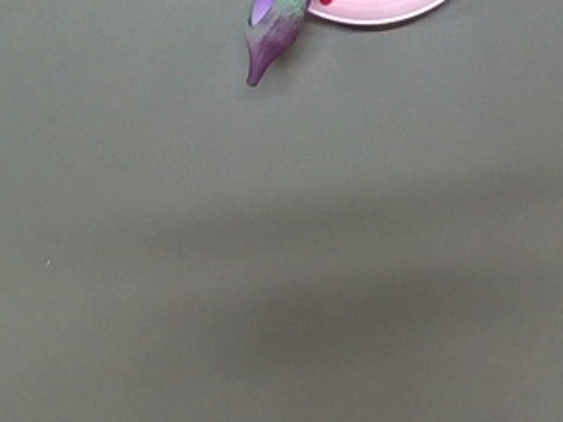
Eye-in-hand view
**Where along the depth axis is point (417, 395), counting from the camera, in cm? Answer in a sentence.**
The camera sees point (417, 395) at a depth of 58.6 centimetres.

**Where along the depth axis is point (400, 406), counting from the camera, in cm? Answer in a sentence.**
The camera sees point (400, 406) at a depth of 59.0 centimetres.

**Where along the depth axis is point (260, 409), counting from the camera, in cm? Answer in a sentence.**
The camera sees point (260, 409) at a depth of 60.2 centimetres.

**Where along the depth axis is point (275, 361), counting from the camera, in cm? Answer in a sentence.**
The camera sees point (275, 361) at a depth of 59.1 centimetres.

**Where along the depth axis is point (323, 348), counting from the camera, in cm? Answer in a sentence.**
The camera sees point (323, 348) at a depth of 58.5 centimetres.

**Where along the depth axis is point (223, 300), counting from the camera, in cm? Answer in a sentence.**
The camera sees point (223, 300) at a depth of 58.4 centimetres.

